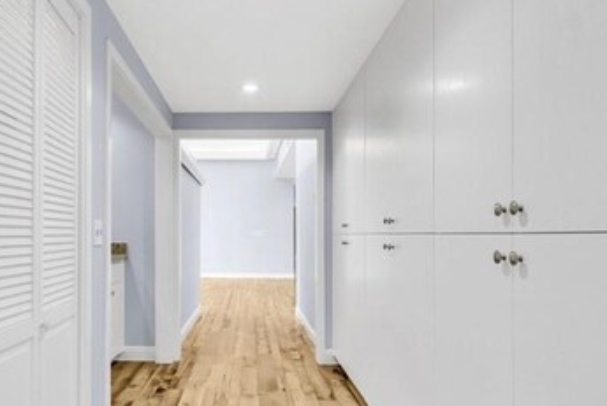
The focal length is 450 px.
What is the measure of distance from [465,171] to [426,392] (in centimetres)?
94

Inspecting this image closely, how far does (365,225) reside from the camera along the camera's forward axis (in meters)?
3.06

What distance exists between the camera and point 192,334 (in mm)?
4986

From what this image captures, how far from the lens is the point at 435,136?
75.6 inches

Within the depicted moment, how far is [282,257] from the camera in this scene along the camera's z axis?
36.8ft

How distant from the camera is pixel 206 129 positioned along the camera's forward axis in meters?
4.10

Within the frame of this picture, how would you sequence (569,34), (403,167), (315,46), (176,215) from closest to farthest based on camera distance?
(569,34), (403,167), (315,46), (176,215)

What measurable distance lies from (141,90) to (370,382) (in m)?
2.34

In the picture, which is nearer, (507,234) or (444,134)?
(507,234)

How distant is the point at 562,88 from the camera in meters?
1.22

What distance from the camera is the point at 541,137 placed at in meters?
1.29

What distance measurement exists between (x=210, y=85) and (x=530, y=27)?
249cm

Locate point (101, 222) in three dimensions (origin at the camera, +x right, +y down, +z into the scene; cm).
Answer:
(-94, 9, 195)

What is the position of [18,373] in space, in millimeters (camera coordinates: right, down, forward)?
(-847, 508, 1189)

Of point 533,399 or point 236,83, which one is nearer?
point 533,399

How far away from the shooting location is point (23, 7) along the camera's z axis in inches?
50.9

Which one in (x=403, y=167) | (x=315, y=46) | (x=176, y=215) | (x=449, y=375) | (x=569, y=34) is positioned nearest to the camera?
(x=569, y=34)

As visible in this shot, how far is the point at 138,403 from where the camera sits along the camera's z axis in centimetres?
286

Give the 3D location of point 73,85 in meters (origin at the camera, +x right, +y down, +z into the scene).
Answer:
(-0.92, -0.46, 1.68)

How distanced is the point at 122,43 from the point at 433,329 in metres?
2.13

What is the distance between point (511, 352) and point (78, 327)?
1.51 meters

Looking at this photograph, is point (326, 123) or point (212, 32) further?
point (326, 123)

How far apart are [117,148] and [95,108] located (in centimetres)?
232
